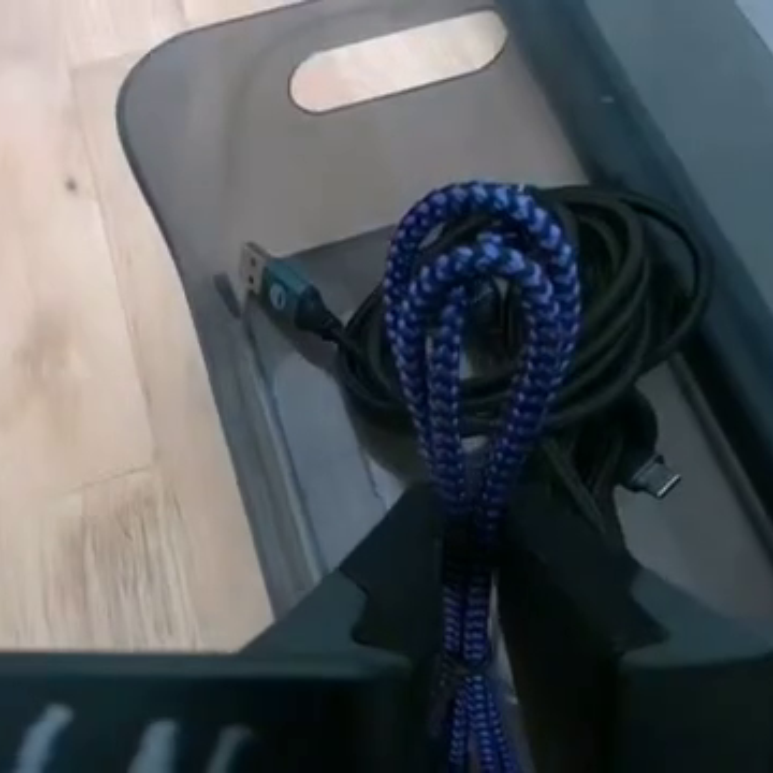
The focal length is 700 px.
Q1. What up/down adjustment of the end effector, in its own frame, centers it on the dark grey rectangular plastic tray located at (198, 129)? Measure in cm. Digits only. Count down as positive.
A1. -5.6

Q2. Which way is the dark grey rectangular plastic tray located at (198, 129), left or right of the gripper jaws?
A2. left

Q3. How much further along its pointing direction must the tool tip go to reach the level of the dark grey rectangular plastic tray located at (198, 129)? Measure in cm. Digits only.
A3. 7.2

